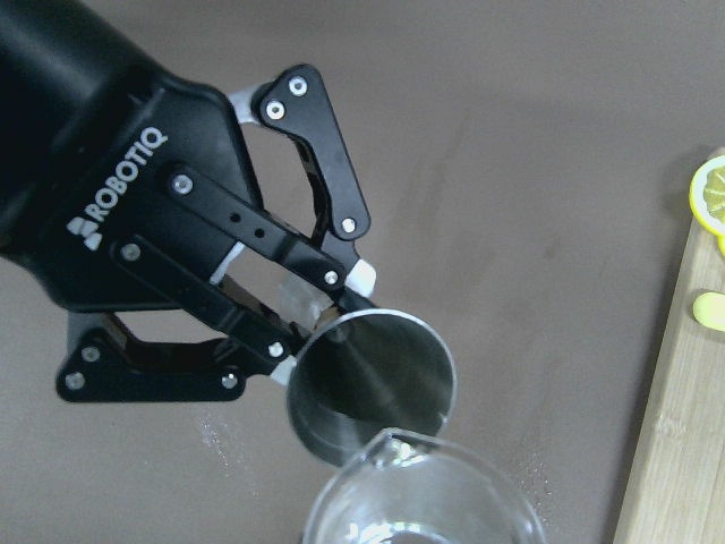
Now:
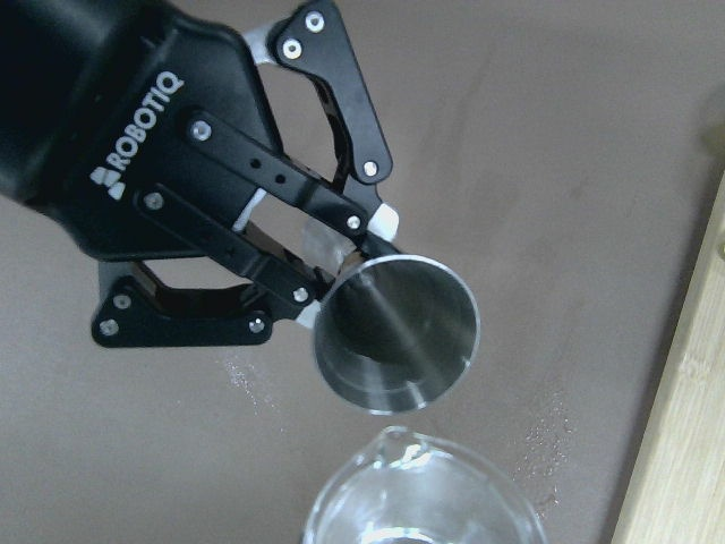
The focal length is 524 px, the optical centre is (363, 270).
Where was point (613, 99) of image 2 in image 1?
[582, 164]
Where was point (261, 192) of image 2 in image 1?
[239, 245]
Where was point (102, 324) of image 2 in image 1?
[68, 377]
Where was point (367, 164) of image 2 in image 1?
[345, 221]
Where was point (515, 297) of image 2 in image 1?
[493, 355]
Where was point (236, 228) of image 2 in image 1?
[212, 281]
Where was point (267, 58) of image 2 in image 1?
[251, 118]
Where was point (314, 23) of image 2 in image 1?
[297, 87]
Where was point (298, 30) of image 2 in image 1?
[282, 93]
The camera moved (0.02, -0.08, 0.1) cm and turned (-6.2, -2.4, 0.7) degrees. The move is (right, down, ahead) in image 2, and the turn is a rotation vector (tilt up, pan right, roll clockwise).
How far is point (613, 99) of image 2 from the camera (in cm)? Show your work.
Match in image 1: (582, 164)
Lens distortion: small
With the camera's turn undone = (582, 164) rotated by (6.2, 2.4, -0.7) degrees = (613, 98)
Parallax in y = 98 - 99 = -1 px, too small to triangulate
Depth ≈ 35.1 cm
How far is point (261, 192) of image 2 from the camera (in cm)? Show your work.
Match in image 1: (239, 245)
Lens distortion: small
With the camera's turn undone = (239, 245) rotated by (6.2, 2.4, -0.7) degrees = (260, 190)
Parallax in y = 190 - 192 = -2 px, too small to triangulate
Depth ≈ 15.9 cm
